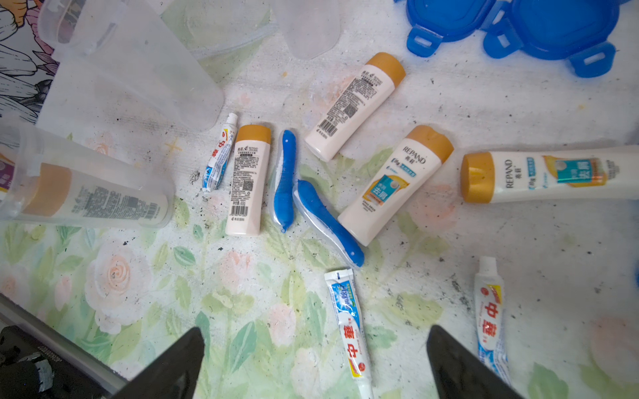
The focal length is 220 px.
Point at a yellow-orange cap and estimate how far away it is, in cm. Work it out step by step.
Pixel: (382, 60)
Edges: (374, 56), (403, 78)
Size in pixels = sqrt((403 - 374)**2 + (78 - 56)**2) = 36 px
True size ~ 3.7 cm
Depth = focal length * true size / size in pixels = 220 * 3.7 / 36 = 22.6 cm
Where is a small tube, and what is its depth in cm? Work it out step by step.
Pixel: (251, 146)
Edges: (242, 235), (255, 125)
Size in pixels = sqrt((255 - 242)**2 + (235 - 125)**2) = 111 px
True size ~ 11.7 cm
Depth = focal length * true size / size in pixels = 220 * 11.7 / 111 = 23.2 cm
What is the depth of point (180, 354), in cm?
7.8
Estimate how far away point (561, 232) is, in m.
0.191
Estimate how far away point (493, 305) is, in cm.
18.0
